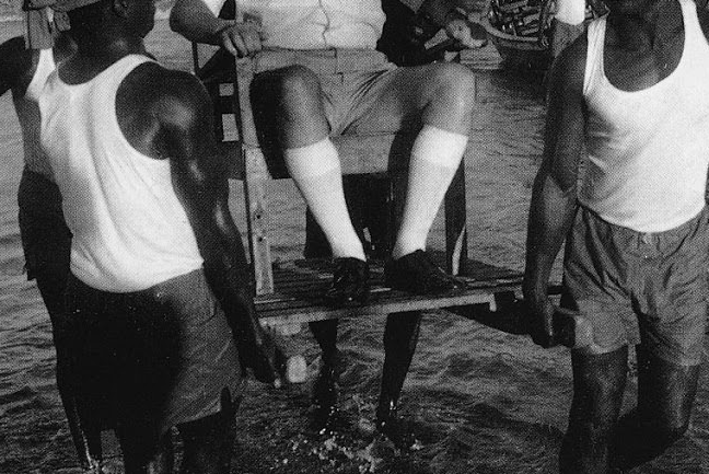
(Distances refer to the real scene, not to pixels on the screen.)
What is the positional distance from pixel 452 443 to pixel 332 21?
1.98 m

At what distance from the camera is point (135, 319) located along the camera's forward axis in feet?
10.8

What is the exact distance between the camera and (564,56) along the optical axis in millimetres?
3560

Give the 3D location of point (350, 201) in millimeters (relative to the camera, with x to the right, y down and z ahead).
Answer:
(-15, -164, 5323)

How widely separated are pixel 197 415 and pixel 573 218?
133 cm

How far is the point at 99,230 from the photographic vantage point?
3231mm

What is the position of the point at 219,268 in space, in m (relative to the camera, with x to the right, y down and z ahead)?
(-0.38, 0.09, 3.27)

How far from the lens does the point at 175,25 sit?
4.41m

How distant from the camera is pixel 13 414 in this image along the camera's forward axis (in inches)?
230

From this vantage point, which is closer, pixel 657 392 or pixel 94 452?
pixel 657 392

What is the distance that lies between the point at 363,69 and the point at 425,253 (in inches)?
31.4

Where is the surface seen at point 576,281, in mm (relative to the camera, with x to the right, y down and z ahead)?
(710, 145, 3585)

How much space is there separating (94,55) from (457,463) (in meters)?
2.59

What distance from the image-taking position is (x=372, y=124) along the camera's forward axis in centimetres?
446

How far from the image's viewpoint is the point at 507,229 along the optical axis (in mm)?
8644

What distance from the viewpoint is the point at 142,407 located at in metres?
3.36

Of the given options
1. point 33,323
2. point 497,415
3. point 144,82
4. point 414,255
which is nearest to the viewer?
point 144,82

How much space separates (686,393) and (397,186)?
149 cm

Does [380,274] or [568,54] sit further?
[380,274]

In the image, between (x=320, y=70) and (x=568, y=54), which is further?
(x=320, y=70)

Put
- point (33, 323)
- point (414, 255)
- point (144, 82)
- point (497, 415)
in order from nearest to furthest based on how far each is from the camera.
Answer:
1. point (144, 82)
2. point (414, 255)
3. point (497, 415)
4. point (33, 323)

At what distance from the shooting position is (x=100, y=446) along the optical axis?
453 centimetres

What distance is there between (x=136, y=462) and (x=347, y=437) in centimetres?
203
